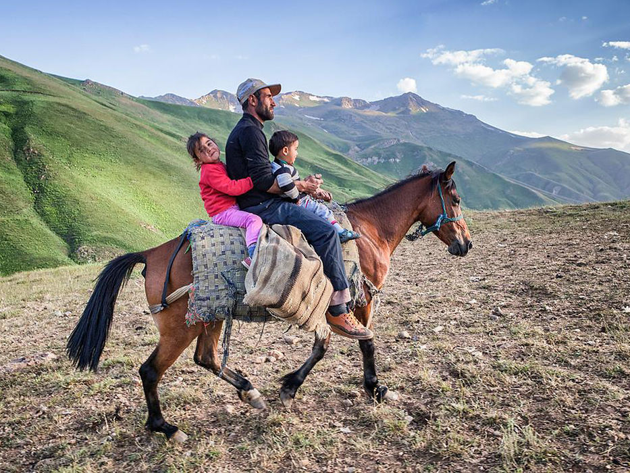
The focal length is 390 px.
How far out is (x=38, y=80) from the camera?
57.9m

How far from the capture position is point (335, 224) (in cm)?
468

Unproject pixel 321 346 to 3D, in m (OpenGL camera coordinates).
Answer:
(0.08, -1.44, -5.09)

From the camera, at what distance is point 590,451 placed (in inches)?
138

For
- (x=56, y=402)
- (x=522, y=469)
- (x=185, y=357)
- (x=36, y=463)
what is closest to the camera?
(x=522, y=469)

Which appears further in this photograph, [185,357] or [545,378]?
[185,357]

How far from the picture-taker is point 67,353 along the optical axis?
176 inches

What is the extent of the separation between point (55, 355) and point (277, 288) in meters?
5.23

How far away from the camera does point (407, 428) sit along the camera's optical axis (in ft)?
13.8

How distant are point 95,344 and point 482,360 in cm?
496

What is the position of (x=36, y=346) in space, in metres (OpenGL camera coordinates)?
(-5.15, -2.03, -7.22)

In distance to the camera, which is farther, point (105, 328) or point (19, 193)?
point (19, 193)

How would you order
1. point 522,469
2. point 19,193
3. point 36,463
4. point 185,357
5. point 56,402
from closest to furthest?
point 522,469
point 36,463
point 56,402
point 185,357
point 19,193

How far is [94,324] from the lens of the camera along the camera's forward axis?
4490mm

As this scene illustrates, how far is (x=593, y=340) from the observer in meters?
5.65

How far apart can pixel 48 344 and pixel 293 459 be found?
5787 mm

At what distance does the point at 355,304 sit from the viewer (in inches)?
190

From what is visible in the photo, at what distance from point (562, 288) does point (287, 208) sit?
664cm

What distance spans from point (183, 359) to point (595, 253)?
10314mm

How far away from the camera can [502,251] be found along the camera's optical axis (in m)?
12.3

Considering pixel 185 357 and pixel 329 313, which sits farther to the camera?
pixel 185 357

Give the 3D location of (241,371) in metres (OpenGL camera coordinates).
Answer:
(-1.11, -2.04, -5.88)

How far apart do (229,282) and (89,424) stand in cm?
260
